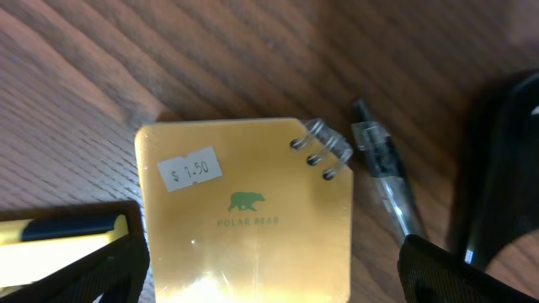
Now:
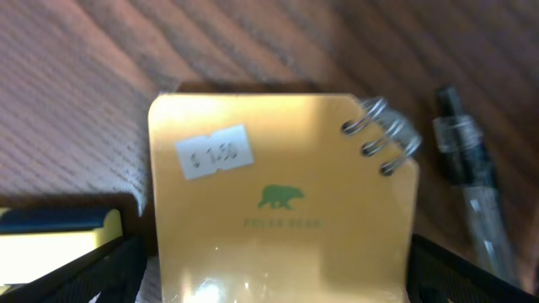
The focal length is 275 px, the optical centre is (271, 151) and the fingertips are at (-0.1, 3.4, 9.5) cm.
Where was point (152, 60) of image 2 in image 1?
[118, 88]
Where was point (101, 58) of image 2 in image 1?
[72, 89]
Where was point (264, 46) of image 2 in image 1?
[210, 73]
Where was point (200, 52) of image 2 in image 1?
[157, 80]
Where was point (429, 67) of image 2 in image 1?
[344, 82]
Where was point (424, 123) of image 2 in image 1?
[346, 127]
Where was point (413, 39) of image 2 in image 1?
[330, 61]
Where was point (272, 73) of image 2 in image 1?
[217, 94]
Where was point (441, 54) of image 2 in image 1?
[354, 71]
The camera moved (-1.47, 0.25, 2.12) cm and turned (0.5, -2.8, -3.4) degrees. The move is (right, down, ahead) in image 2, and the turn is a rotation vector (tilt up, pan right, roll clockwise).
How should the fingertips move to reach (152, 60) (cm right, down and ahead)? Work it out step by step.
In image 1: (118, 88)
Lens distortion: small
Without the rotation = (118, 88) rotated by (-0.5, 2.8, 3.4) degrees = (139, 84)
Parallax in y = 84 - 60 = 24 px
Pixels from centre = 84 - 151 = -67 px
Depth = (focal length * move down - pixels from centre * move ahead) / parallax = (275 * 0.25 - (-67) * 2.12) / 24 = (68.75 - (-142.04)) / 24 = 210.79 / 24 = 8.8 cm
Right of the camera = (x - centre x) * depth / focal length = (152 - 271) * 8.8 / 275 = -3.8 cm
Down from the camera = (y - centre y) * depth / focal length = (60 - 151) * 8.8 / 275 = -2.9 cm
From the fingertips = (right, down, depth) - fingertips = (-3.8, -2.9, 8.8) - (-0.1, 3.4, 9.5) = (-3.7, -6.3, -0.7) cm
Between the fingers? no
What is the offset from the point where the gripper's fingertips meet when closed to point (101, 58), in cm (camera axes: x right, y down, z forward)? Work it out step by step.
In image 1: (72, 89)
Lens distortion: small
Without the rotation = (72, 89) rotated by (-0.5, 2.8, 3.4) degrees = (96, 83)
Parallax in y = 83 - 58 = 25 px
Pixels from centre = 83 - 151 = -68 px
Depth = (focal length * move down - pixels from centre * move ahead) / parallax = (275 * 0.25 - (-68) * 2.12) / 25 = (68.75 - (-144.16)) / 25 = 212.91 / 25 = 8.5 cm
Right of the camera = (x - centre x) * depth / focal length = (101 - 271) * 8.5 / 275 = -5.3 cm
Down from the camera = (y - centre y) * depth / focal length = (58 - 151) * 8.5 / 275 = -2.9 cm
From the fingertips = (right, down, depth) - fingertips = (-5.3, -2.9, 8.5) - (-0.1, 3.4, 9.5) = (-5.2, -6.3, -1.0) cm
Between the fingers? no
